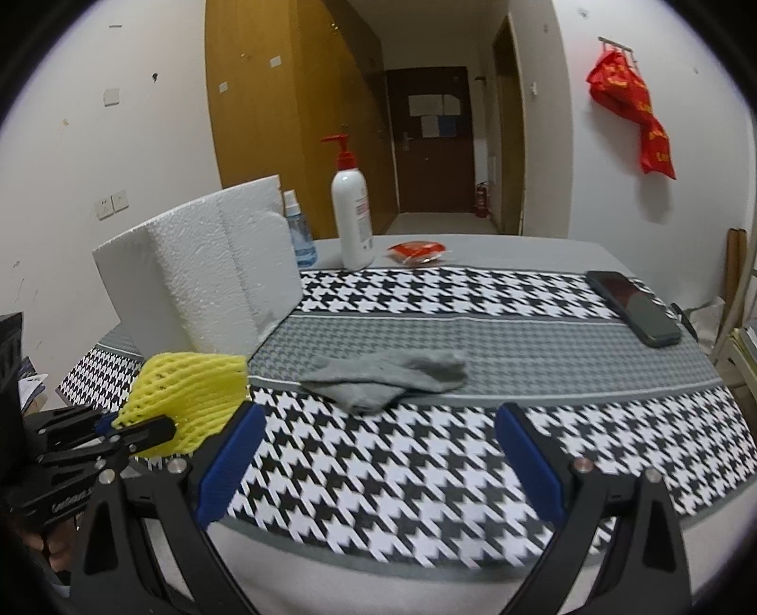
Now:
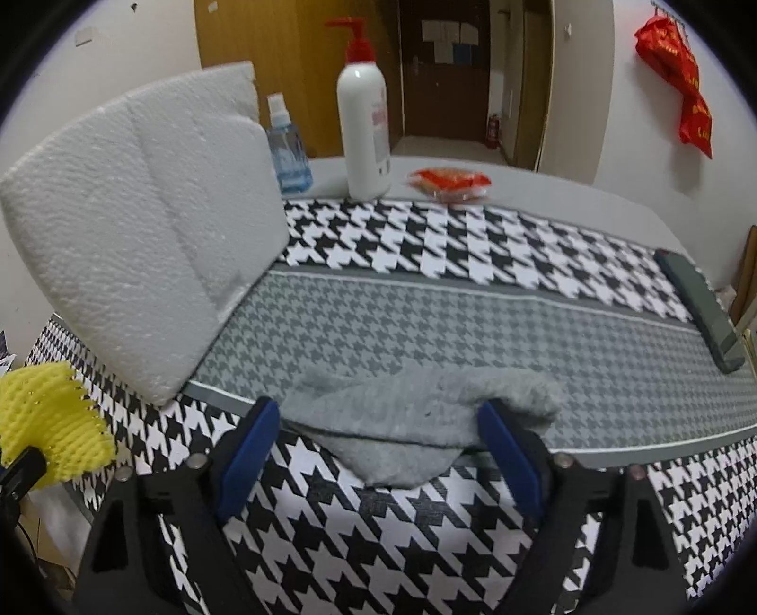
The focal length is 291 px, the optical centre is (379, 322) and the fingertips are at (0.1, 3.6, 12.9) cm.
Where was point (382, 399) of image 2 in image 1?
[355, 362]
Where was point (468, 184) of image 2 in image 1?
[427, 251]
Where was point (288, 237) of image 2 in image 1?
[302, 295]
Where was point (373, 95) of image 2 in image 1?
[356, 193]
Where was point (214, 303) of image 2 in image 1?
[257, 328]
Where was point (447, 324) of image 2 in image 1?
[402, 336]
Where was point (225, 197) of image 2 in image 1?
[266, 263]
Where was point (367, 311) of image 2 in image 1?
[353, 333]
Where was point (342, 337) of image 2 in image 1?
[338, 346]
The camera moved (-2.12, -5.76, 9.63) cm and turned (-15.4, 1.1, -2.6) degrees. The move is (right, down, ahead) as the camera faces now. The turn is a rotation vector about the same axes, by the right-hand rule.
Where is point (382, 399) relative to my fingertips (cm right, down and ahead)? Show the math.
Match in image 1: (355, 362)
Lens distortion: small
Corrected for the turn = (355, 362) rotated by (15.4, -1.1, 2.6) degrees = (349, 282)
Disparity in y = 282 − 399 = -117 px
Pixels from centre = 282 − 322 = -40 px
Depth = (focal length × move down − pixels from centre × move ahead) / disparity = (291 × (-5.76) − (-40) × 9.63) / (-117) = (-1676.16 − (-385.2)) / (-117) = -1290.96 / (-117) = 11.0 cm
Right of the camera = (x − centre x) × depth / focal length = (382 − 379) × 11.0 / 291 = 0.1 cm
Down from the camera = (y − centre y) × depth / focal length = (399 − 322) × 11.0 / 291 = 2.9 cm
From the fingertips = (right, down, depth) − fingertips = (0.1, 2.9, 11.0) − (0.1, 3.6, 12.9) = (0.0, -0.7, -1.9) cm
Is that point where the fingertips would close? maybe
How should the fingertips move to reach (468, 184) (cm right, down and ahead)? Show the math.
Match in image 1: (427, 251)
Lens distortion: too large to triangulate
Estimated depth ≈ 24.6 cm
Right of the camera ≈ 8.5 cm
Down from the camera ≈ -13.1 cm
From the fingertips = (right, down, depth) − fingertips = (8.5, -13.1, 24.6) − (0.1, 3.6, 12.9) = (8.4, -16.7, 11.7) cm
Is that point where the fingertips would close? no
